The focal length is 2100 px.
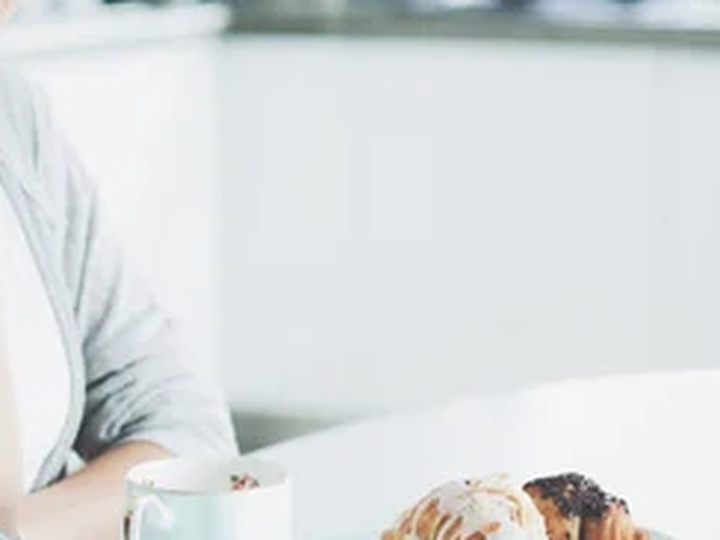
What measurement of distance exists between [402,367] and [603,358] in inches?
14.9

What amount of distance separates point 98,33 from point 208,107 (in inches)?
16.6

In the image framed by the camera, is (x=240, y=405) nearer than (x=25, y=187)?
No

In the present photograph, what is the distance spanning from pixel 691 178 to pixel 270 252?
0.83m

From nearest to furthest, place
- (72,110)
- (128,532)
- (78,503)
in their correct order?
(128,532) < (78,503) < (72,110)

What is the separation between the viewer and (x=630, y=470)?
4.78 feet

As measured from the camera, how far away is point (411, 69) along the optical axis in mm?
3672

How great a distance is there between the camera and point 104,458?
1467mm

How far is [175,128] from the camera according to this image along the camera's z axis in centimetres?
374

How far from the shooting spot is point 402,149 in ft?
12.1

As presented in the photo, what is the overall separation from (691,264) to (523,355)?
352 millimetres

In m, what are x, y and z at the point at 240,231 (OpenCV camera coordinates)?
(-0.22, -0.07, 3.91)

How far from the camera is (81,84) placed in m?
3.48

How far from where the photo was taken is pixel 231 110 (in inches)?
152

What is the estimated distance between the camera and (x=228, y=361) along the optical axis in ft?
13.1

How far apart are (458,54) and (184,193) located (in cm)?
57

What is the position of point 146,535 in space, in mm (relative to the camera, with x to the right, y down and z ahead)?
(-107, 132, 1051)

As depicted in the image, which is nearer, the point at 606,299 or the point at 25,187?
the point at 25,187

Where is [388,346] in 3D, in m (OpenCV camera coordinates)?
(0.05, 0.14, 3.81)

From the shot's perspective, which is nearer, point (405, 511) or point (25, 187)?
point (405, 511)

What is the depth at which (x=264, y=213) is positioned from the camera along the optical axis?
12.7 feet

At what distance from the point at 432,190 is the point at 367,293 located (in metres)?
0.24

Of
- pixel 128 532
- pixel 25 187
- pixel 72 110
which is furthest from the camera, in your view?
pixel 72 110
